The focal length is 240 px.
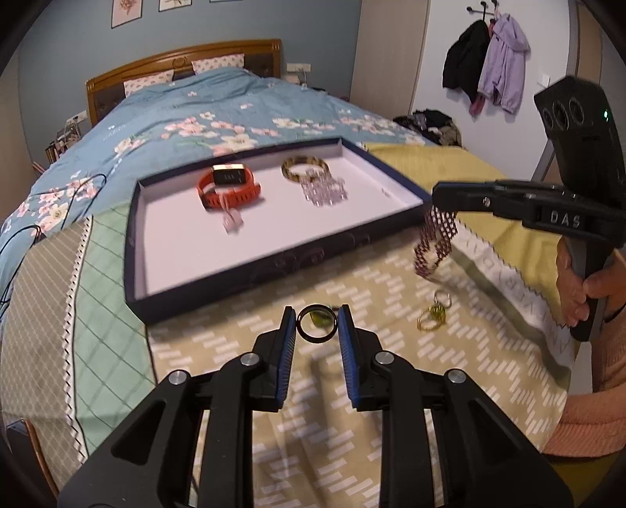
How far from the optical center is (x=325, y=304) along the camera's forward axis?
6.78 inches

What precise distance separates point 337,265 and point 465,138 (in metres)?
1.804

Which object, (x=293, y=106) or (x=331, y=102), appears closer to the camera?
(x=293, y=106)

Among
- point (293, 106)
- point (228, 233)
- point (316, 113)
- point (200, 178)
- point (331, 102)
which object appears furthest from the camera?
point (331, 102)

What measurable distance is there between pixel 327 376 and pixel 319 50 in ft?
8.783

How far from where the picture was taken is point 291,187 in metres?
0.277

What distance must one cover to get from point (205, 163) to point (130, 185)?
0.825ft

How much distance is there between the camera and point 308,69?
6.289 feet

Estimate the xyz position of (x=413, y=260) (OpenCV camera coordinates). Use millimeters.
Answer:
(91, 8, 211)

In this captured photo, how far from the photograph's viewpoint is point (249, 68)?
1.572 metres

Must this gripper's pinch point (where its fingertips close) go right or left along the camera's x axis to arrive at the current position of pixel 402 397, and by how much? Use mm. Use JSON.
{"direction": "right", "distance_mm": 26}

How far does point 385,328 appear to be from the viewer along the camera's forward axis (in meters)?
0.162

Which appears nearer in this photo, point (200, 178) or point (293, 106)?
point (200, 178)

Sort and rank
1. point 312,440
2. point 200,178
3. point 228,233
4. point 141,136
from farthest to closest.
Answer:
point 141,136 > point 200,178 > point 228,233 > point 312,440

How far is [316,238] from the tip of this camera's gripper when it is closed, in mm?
62

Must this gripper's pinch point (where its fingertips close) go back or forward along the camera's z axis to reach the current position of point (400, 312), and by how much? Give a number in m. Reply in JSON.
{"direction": "forward", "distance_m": 0.041}

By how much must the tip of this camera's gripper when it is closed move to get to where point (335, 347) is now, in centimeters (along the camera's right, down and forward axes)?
(1.3, 2.8, 1.9)

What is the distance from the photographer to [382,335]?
0.158 m

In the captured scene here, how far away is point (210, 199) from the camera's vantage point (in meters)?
0.228

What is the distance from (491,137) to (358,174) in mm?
1572

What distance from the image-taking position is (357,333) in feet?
0.319

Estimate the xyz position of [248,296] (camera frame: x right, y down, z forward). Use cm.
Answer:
(-4.9, 3.3, 17.1)

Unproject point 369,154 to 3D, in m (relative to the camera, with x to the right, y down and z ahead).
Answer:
(0.074, -0.133, 0.307)

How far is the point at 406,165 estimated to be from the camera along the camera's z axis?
1.186 ft

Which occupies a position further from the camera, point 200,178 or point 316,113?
point 316,113

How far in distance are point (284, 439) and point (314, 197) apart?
226 mm

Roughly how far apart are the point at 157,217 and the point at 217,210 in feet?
0.237
